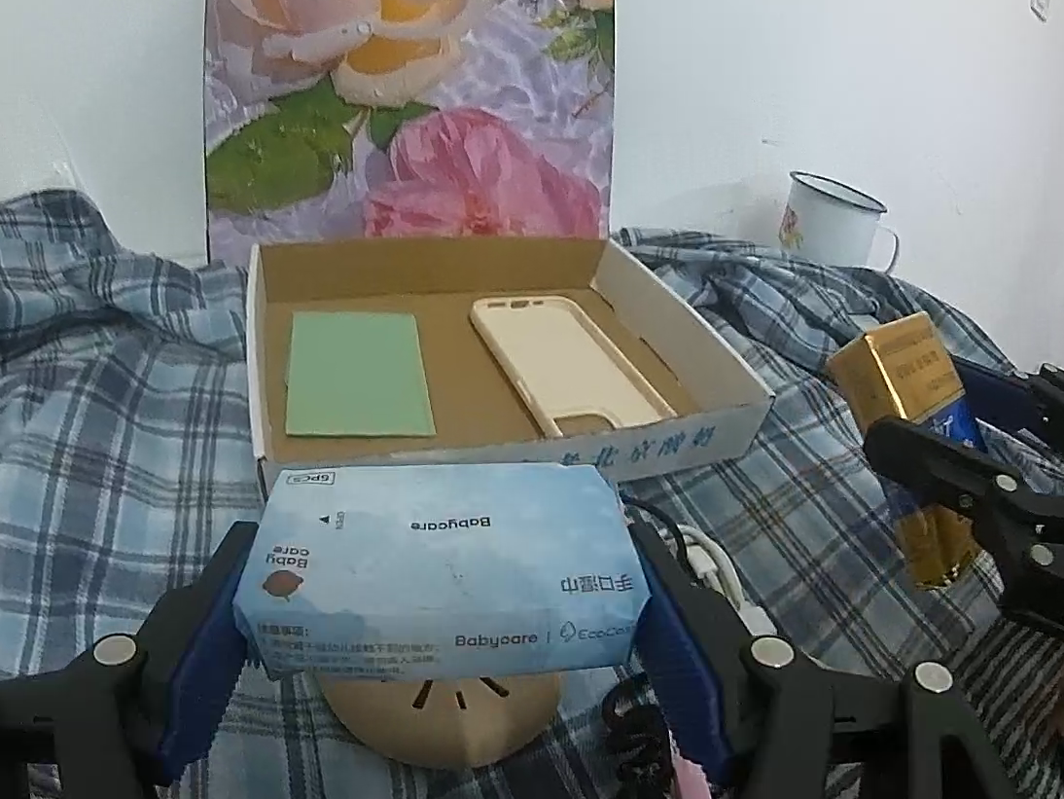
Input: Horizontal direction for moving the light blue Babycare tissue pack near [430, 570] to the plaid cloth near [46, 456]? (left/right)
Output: Left
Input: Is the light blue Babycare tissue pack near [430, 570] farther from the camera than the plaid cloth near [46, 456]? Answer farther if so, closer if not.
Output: Closer
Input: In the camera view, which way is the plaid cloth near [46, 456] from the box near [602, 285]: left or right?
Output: Left
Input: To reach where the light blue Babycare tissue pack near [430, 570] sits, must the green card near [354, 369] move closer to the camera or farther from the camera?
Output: Closer
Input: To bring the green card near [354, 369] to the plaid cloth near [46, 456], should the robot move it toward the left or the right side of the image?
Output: Left
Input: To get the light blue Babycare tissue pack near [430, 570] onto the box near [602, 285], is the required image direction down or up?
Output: Up
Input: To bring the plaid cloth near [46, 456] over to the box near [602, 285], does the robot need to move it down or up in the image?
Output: Up
